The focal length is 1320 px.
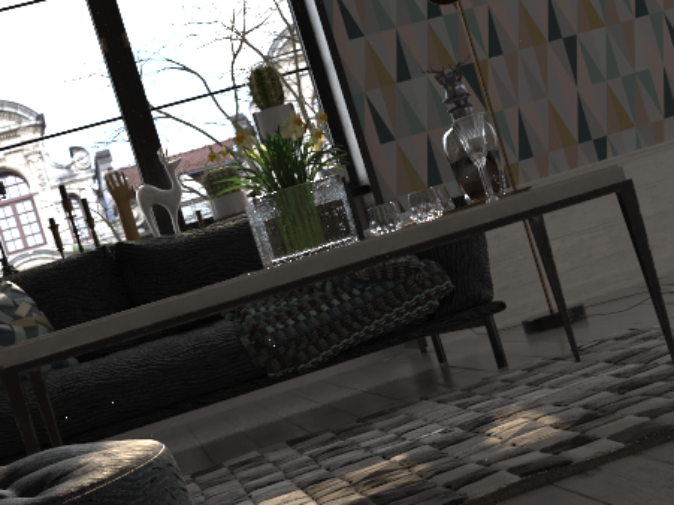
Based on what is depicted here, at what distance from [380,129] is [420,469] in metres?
3.43

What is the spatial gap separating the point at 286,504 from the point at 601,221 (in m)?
3.61

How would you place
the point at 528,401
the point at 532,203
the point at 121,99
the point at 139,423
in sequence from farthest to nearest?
the point at 121,99 → the point at 139,423 → the point at 528,401 → the point at 532,203

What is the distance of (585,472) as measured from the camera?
226 centimetres

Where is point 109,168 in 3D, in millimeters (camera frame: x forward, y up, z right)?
(36451, 2275, -6117)

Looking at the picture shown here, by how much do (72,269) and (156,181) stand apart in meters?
1.40

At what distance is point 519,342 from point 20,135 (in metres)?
32.7

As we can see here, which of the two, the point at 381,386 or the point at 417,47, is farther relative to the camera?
the point at 417,47

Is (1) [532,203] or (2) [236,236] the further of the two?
(2) [236,236]

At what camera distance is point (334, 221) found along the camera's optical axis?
125 inches

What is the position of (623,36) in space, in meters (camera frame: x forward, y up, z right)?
(6.17, 1.02, 1.35)

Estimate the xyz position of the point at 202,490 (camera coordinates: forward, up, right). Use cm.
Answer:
(345, -62, -35)

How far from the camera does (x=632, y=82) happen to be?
6.17m

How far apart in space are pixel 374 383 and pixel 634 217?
2.23m

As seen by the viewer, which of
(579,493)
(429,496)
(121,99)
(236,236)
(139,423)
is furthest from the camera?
(121,99)

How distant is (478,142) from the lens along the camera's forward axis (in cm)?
329

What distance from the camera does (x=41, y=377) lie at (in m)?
3.46

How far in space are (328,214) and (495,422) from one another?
64cm

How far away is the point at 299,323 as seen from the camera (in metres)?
4.09

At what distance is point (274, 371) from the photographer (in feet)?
13.4

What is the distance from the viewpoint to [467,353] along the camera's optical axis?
5.16 m

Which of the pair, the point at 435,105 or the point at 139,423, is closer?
the point at 139,423

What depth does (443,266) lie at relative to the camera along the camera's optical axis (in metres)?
4.29
